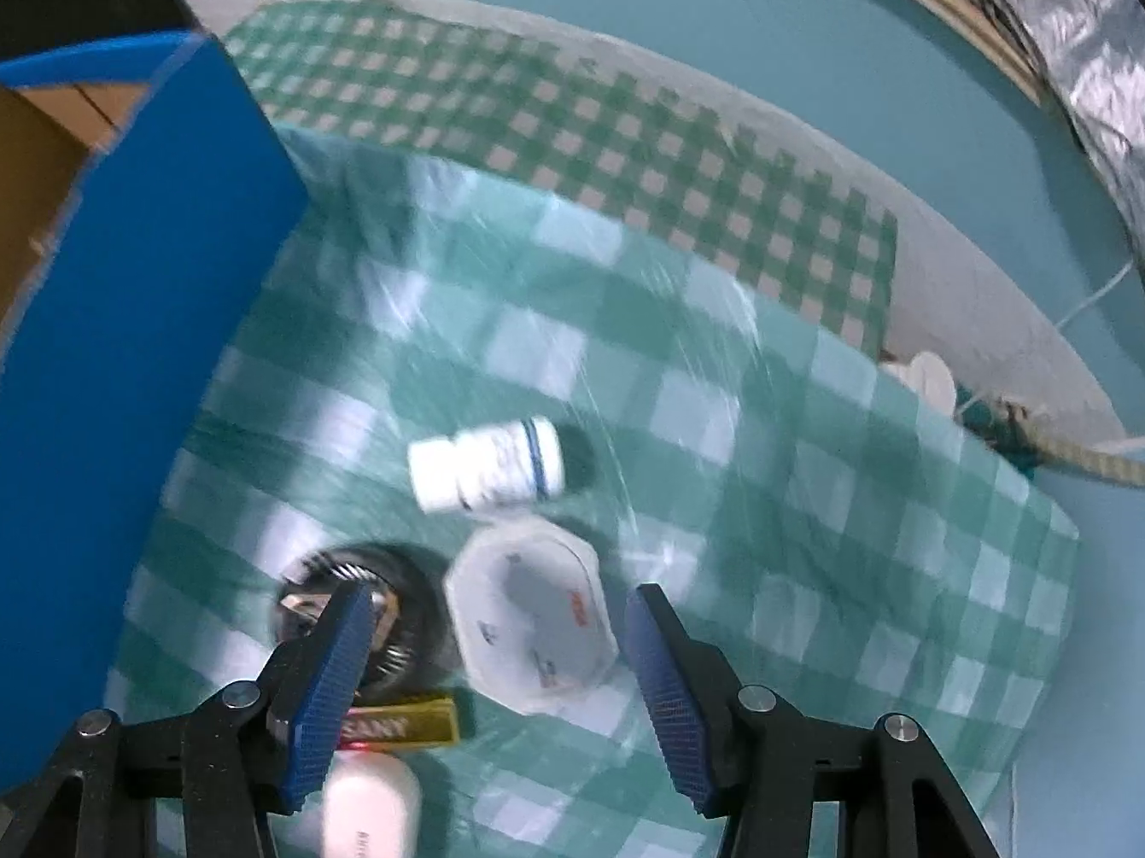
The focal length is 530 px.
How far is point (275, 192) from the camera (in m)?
0.186
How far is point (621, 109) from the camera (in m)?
0.564
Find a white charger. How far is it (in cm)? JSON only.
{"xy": [370, 817], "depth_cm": 15.8}
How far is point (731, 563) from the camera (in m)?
0.190
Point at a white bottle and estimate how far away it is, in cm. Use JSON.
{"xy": [487, 466], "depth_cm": 17.3}
